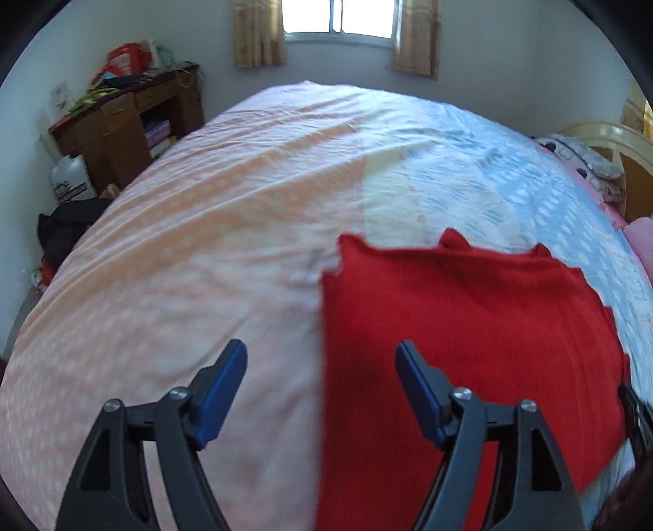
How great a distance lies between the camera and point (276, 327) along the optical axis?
0.159 meters

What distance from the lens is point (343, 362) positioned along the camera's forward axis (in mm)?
138

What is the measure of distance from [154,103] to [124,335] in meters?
1.712

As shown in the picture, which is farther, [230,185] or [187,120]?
[187,120]

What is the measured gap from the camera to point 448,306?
6.56 inches

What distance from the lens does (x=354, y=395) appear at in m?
0.124

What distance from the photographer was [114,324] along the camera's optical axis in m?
0.144

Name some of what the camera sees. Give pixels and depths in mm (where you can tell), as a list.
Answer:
- window (338, 18)
- sweater (469, 347): 144 mm

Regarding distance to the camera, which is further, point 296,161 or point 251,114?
point 251,114

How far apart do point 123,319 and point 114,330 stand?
0.012 meters

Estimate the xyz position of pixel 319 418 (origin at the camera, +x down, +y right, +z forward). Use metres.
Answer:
(0.079, 0.001, 0.124)

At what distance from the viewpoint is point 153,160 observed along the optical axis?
48.00 inches

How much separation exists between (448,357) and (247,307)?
0.139 m

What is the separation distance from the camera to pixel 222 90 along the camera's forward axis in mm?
1467

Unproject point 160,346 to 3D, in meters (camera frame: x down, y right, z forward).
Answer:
(0.046, -0.107, 0.140)

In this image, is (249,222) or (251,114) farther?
(251,114)

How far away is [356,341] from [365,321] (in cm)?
1.5

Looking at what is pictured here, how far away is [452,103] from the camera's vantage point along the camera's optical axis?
4.371ft
